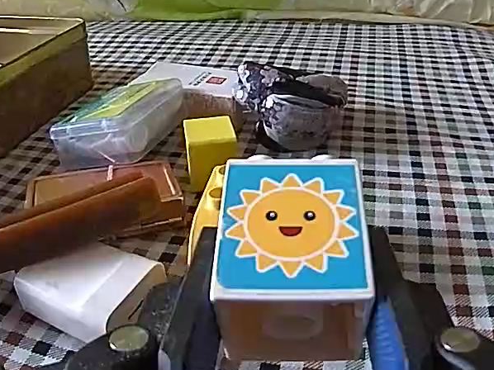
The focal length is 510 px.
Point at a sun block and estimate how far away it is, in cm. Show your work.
Location: (290, 282)
Endpoints: (214, 259), (370, 259)
Size in pixels = 370 - 214 = 156 px
Physical size ≈ 3.1 cm
Depth = focal length · physical size / size in pixels = 510 · 3.1 / 156 = 10.1 cm
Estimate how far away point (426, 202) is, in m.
0.25
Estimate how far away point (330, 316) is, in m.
0.09
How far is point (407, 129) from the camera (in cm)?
31.6
